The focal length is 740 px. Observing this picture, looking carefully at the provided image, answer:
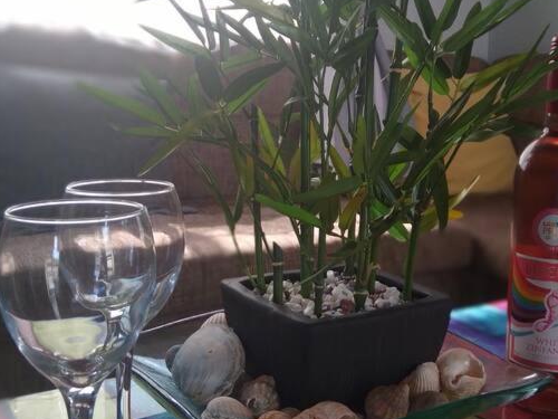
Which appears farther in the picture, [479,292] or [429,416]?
[479,292]

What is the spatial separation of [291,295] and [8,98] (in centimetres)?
126

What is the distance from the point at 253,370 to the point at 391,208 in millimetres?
164

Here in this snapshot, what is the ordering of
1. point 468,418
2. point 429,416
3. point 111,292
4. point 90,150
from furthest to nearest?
point 90,150 > point 468,418 > point 429,416 > point 111,292

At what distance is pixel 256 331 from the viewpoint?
22.2 inches

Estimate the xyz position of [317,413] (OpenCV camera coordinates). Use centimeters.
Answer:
(3, 14, 50)

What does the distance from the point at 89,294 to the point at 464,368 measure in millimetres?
319

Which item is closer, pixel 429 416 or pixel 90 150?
pixel 429 416

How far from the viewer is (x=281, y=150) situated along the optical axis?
59 centimetres

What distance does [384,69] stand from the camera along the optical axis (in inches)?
42.3

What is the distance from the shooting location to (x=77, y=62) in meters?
1.97

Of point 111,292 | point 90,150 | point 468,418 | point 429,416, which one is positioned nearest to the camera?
point 111,292

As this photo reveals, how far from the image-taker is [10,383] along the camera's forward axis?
53.1 inches

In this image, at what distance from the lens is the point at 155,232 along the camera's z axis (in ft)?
1.64

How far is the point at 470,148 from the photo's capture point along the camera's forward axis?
2.26 meters

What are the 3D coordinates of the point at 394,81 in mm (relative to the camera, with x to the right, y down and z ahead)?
(90, -100, 566)

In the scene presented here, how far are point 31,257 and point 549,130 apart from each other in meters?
0.44

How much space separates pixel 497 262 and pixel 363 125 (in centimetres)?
135

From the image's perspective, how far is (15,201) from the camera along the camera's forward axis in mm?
1645

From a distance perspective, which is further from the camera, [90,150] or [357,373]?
[90,150]

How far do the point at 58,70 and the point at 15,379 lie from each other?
836 millimetres

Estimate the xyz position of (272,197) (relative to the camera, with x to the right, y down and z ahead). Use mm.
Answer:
(-4, -9, 561)

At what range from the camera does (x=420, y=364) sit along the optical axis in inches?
22.7
